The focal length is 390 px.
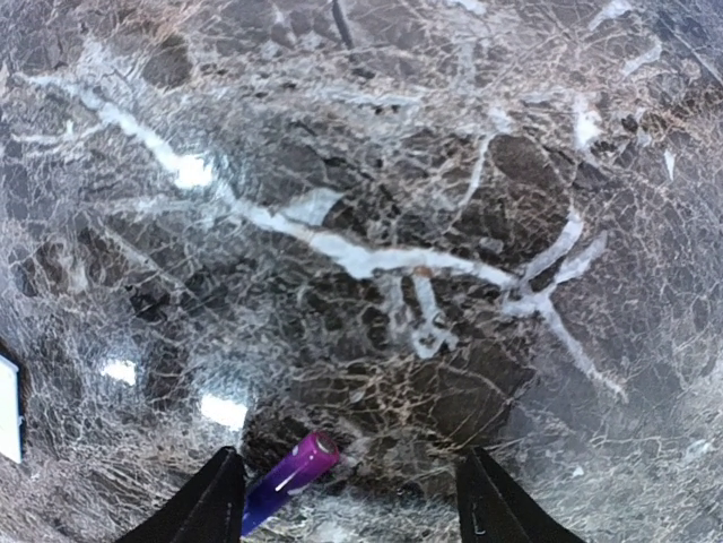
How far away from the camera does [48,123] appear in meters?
0.094

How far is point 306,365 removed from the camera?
0.312ft

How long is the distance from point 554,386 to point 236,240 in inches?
3.60

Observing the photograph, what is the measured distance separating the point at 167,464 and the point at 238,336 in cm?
5.3

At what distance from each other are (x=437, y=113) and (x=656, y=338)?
0.294 ft

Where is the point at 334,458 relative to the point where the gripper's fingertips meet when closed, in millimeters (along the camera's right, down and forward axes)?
(-4, -4, -2)

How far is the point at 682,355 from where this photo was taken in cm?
8.7

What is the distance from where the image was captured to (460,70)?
8.5cm

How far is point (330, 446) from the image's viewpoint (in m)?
0.093

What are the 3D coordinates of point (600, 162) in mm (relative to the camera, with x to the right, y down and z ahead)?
(65, -29, 84)

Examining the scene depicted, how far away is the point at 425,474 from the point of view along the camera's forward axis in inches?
3.79

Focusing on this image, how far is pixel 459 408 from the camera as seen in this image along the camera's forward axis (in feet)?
0.307

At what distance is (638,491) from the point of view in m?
0.093

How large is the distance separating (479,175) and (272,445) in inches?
3.49

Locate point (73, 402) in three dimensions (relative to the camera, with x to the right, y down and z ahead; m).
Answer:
(-0.094, 0.044, 0.103)

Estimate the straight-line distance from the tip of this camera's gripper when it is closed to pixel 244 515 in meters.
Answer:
0.034

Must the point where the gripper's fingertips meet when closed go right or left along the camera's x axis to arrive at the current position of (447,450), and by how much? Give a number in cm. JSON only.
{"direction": "right", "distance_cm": 2.6}

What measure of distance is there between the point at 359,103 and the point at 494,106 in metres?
0.033

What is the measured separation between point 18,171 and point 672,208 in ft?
0.682

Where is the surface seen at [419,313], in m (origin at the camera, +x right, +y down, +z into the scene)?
(0.017, 0.010, 0.092)

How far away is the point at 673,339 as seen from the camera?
8.7cm

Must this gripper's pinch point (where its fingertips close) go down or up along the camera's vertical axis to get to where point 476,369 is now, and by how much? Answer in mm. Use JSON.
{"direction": "up", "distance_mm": 27}
